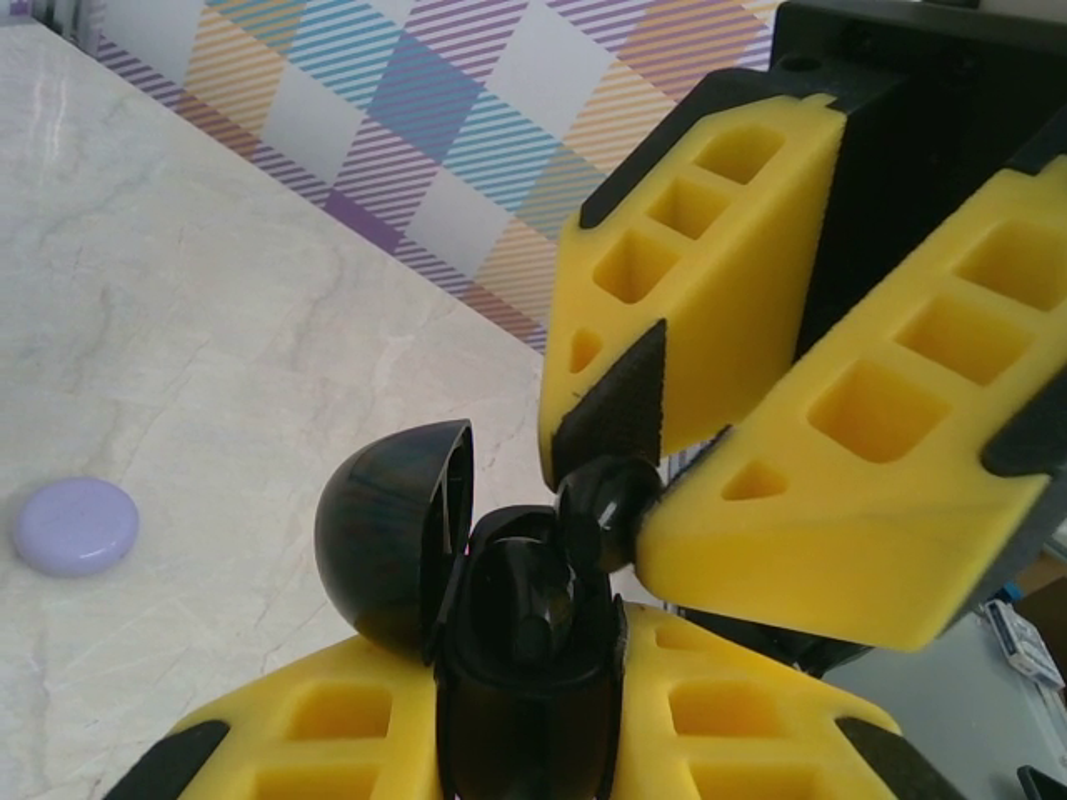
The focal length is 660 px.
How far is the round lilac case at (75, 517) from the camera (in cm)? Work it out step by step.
True span ≈ 4.8 cm
Endpoints: (75, 477), (75, 577)
Span in pixels = 577 - 477 = 100 px
Distance = focal length · true span / span in pixels = 660 · 4.8 / 100 = 31.7 cm
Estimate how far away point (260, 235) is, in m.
0.552
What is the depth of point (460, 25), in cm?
58.7
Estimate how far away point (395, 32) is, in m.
0.600
